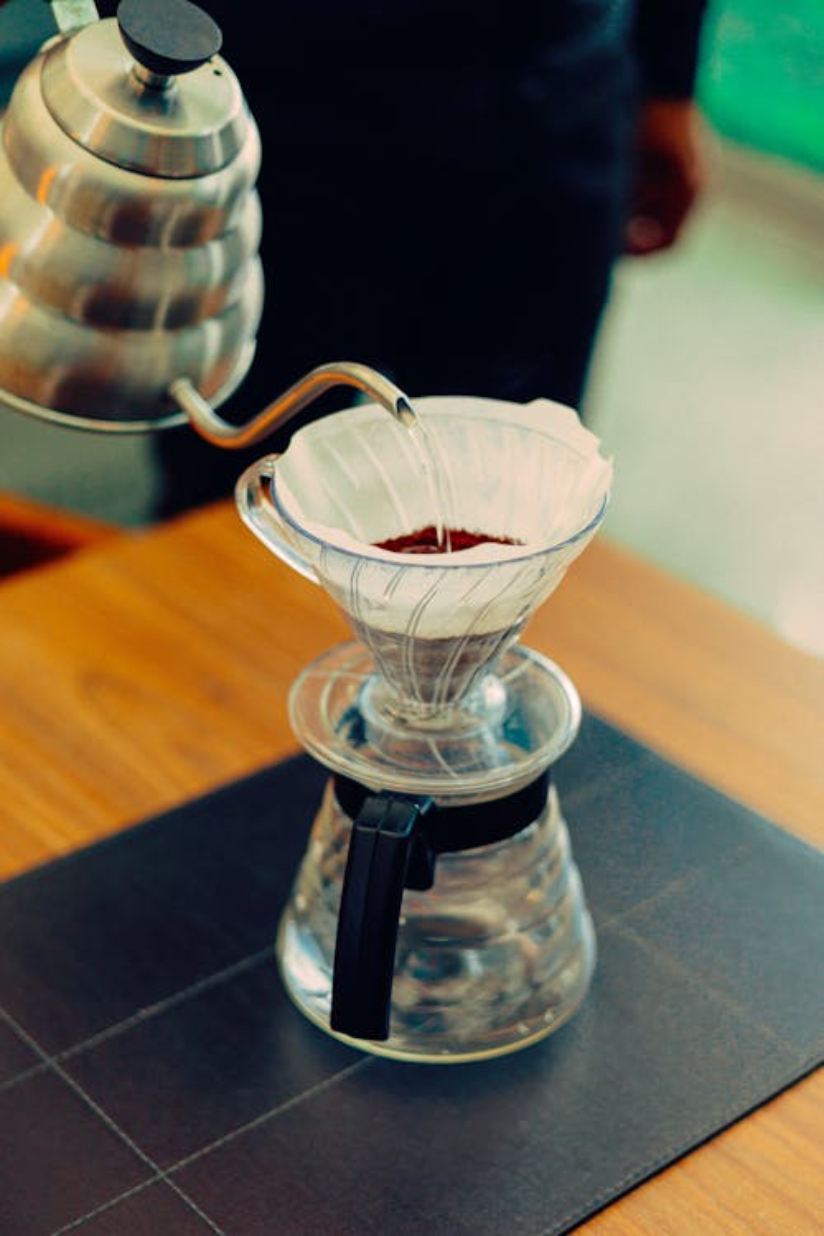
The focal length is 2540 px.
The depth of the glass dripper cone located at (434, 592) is 829 millimeters.
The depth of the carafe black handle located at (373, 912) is 841 millimeters.
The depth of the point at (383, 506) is 916 millimeters.
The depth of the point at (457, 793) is 875 millimeters.
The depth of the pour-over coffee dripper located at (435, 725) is 909 millimeters.
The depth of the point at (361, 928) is 842 millimeters.
